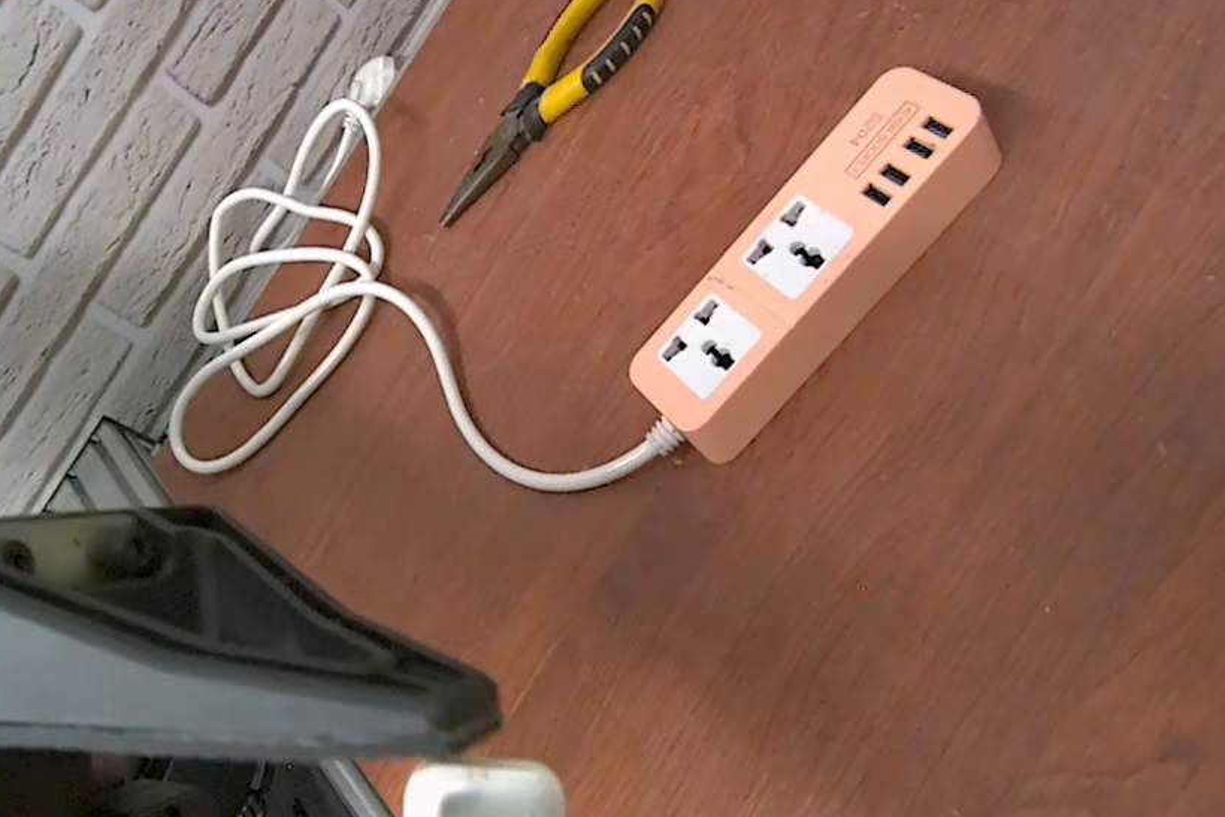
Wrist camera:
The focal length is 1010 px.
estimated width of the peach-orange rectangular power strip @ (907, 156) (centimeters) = 6
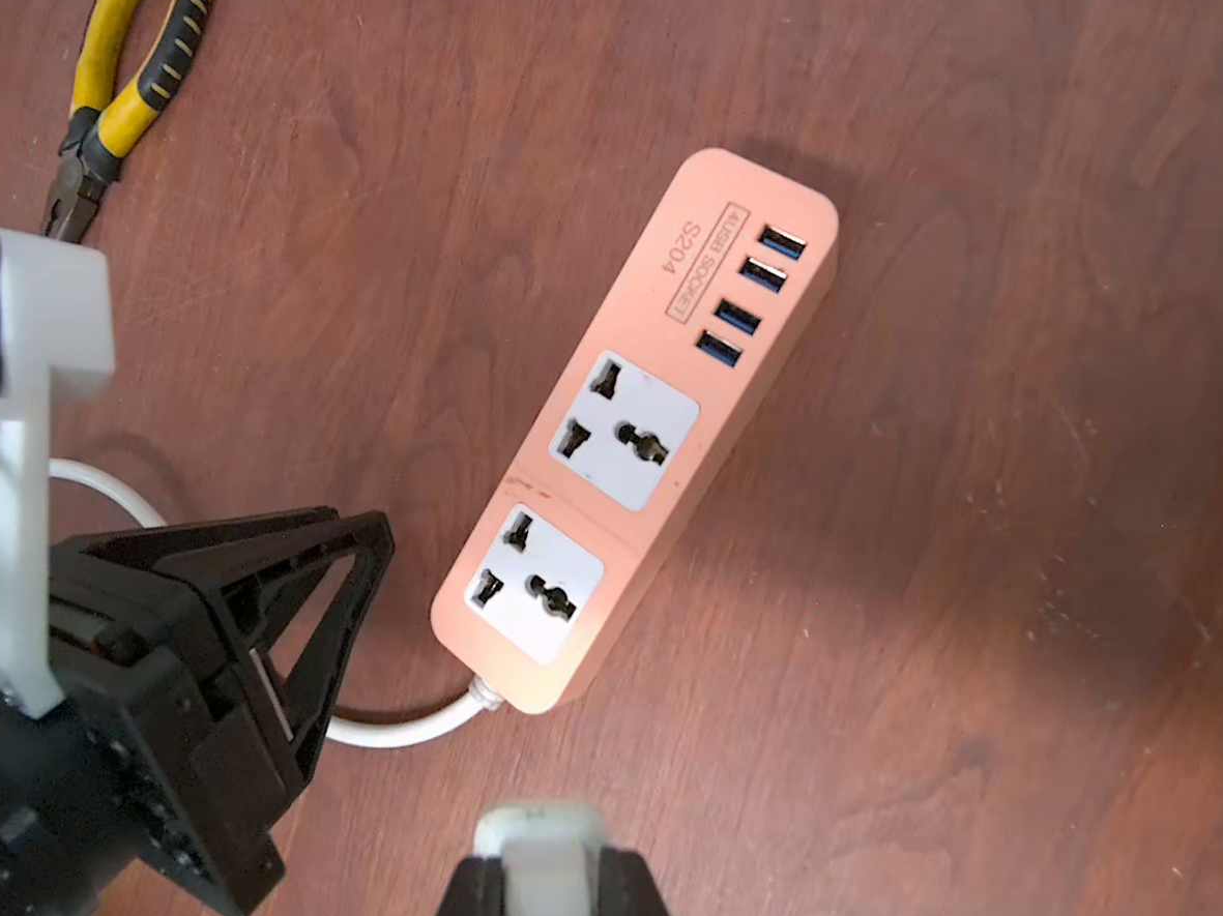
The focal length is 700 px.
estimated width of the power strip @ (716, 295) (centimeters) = 5
